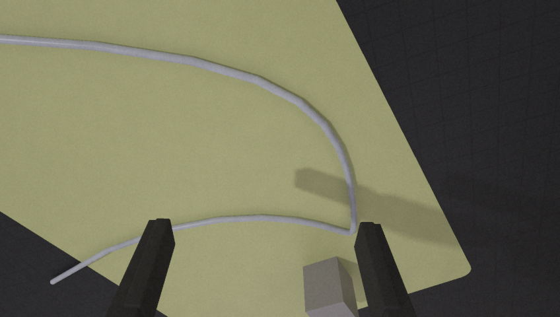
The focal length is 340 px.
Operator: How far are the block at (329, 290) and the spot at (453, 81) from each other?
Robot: My estimate is 16.7 cm.
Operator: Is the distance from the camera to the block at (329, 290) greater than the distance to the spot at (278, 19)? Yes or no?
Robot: Yes.
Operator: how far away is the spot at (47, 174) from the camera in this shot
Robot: The spot at (47, 174) sits about 22.6 cm away.
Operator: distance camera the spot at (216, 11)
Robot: Its depth is about 16.5 cm.
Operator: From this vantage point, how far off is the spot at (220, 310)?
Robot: It's roughly 32.6 cm from the lens.
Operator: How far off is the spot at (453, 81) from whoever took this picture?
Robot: Maybe 18.6 cm.
